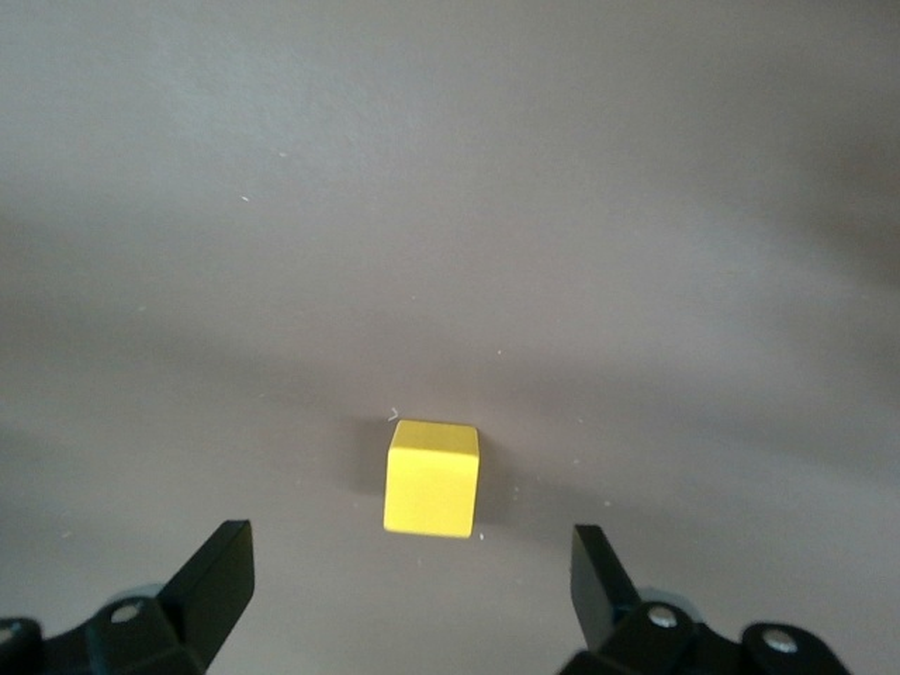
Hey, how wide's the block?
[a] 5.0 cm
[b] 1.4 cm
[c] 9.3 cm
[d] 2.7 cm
[a] 5.0 cm
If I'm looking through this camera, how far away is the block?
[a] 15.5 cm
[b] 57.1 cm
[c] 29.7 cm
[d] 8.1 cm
[c] 29.7 cm
